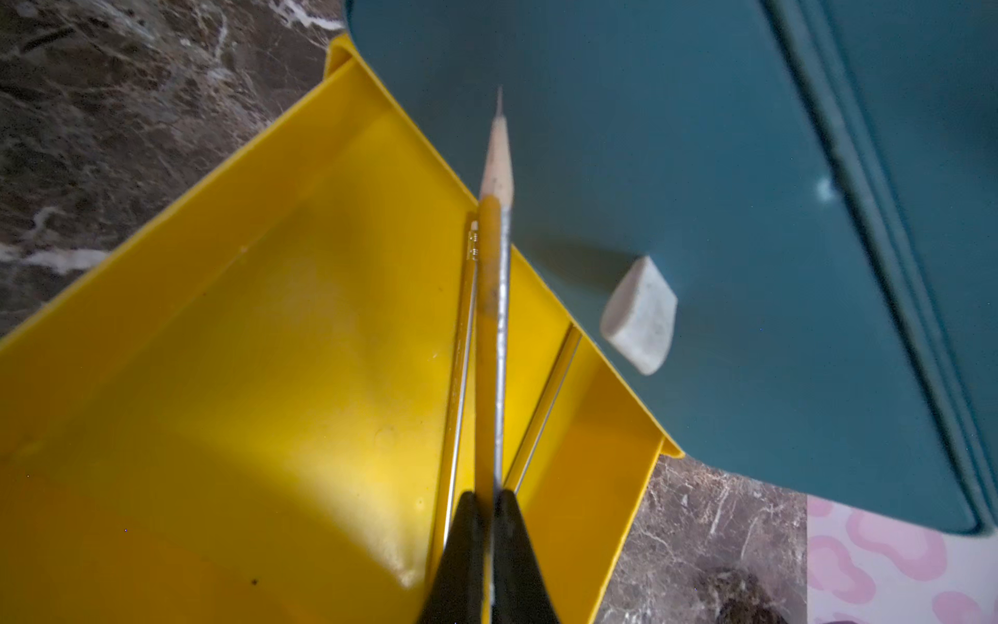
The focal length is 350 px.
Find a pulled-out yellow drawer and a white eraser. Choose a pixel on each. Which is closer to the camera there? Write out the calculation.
Pulled-out yellow drawer: at (223, 388), depth ≈ 13.1 cm
White eraser: at (639, 313), depth ≈ 7.9 cm
Depths: 7.9 < 13.1
Answer: white eraser
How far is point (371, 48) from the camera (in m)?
0.084
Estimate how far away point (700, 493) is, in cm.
28.1
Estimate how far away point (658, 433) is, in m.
0.158
